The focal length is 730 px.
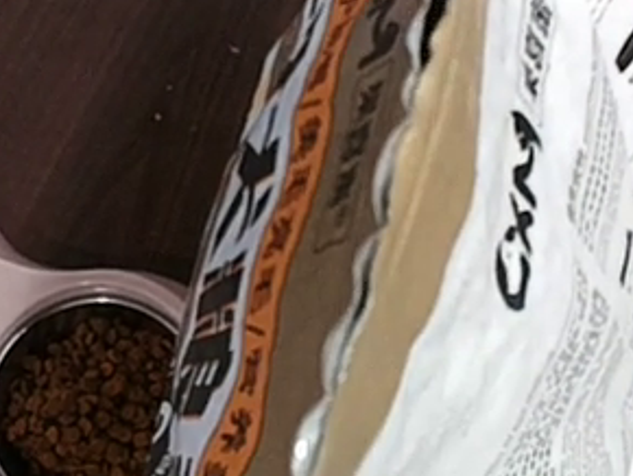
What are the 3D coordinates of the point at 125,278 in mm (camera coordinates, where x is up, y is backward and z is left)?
(-21, -359, 95)

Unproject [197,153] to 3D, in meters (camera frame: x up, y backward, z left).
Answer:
(0.050, -0.437, 0.072)

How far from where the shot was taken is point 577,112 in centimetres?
17.3

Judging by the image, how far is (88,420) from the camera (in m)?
0.332

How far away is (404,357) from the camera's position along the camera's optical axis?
10.4cm

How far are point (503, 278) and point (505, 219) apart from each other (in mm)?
11

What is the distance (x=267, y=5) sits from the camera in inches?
18.67

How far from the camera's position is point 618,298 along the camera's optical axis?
0.195m

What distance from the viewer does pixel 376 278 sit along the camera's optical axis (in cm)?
9.7

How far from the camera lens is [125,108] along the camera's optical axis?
1.477ft

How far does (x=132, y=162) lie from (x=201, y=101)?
0.058 meters

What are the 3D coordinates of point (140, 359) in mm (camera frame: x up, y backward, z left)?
(-62, -359, 88)

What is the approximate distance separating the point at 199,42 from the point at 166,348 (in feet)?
0.689

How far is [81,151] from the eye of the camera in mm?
441

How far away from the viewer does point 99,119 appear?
0.449m
